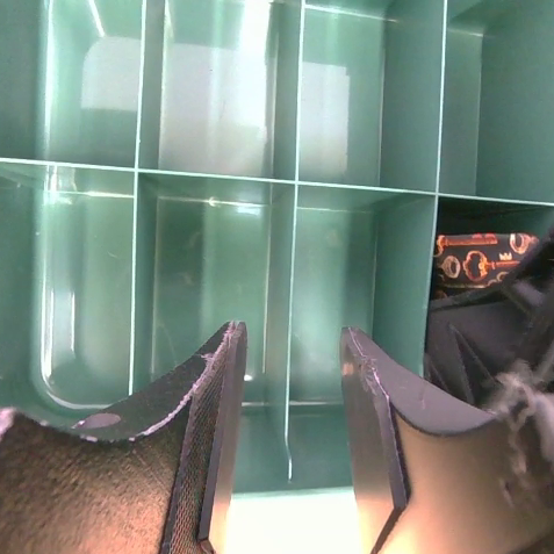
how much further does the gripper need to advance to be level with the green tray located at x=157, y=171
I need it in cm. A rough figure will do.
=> 6
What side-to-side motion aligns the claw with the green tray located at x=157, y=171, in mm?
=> 50 to the left
